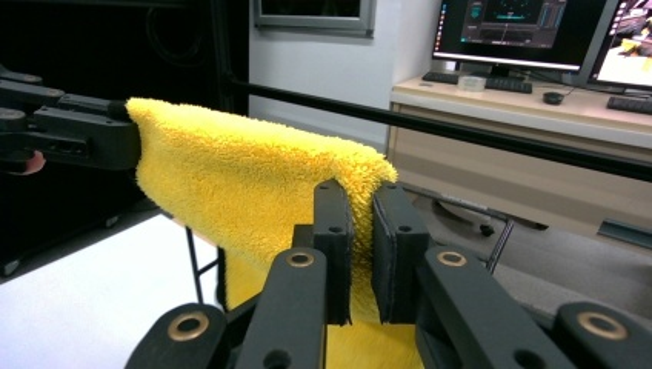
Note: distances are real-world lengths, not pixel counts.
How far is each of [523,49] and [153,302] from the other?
1.611m

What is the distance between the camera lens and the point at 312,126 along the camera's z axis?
167.6 centimetres

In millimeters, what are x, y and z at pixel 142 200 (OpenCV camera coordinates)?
(-973, 88, 1769)

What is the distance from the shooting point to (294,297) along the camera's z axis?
56 mm

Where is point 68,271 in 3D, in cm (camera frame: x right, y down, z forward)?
(-40.7, 13.8, 52.6)

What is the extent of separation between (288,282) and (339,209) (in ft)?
0.096

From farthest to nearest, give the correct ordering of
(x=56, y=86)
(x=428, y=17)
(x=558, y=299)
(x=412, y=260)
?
(x=428, y=17) > (x=558, y=299) > (x=56, y=86) > (x=412, y=260)

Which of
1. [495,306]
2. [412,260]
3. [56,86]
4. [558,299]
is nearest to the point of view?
[495,306]

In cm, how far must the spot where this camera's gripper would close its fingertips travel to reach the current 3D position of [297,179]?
2.1

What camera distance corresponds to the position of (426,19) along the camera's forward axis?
1460 millimetres

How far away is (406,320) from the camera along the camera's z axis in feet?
0.263

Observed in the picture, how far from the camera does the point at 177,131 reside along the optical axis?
0.150 metres

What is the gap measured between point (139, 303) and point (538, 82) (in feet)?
5.534

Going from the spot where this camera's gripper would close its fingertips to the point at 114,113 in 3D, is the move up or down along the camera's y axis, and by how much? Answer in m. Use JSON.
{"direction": "up", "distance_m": 0.040}

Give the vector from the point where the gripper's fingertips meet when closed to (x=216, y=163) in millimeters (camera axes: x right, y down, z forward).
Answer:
(-54, -15, 25)

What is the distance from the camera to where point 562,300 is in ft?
4.351

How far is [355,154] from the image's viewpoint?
10.4cm

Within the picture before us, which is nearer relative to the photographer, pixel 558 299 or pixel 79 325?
pixel 79 325

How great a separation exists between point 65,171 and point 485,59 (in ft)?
6.213

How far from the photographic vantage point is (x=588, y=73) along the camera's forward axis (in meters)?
1.304

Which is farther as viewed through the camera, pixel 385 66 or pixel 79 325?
pixel 385 66

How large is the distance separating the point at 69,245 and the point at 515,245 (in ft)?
6.978

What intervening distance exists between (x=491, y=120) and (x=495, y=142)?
31.2cm

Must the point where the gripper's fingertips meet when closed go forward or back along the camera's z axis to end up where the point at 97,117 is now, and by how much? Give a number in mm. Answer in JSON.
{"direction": "forward", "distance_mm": 40}

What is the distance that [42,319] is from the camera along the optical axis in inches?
17.49

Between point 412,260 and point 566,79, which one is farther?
point 566,79

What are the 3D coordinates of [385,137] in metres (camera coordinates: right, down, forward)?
(0.263, -0.204, 1.469)
